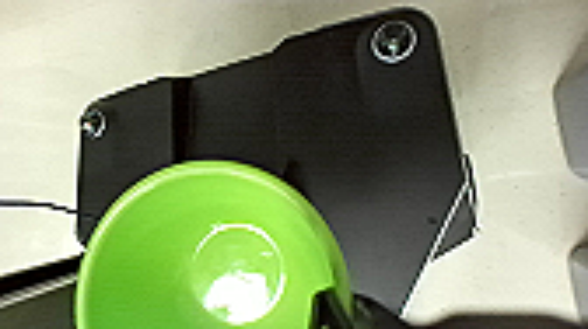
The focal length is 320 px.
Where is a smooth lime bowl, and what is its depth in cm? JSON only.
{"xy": [211, 257], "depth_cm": 18.3}
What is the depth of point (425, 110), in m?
0.389
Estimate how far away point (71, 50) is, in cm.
101.3
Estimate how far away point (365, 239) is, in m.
0.390
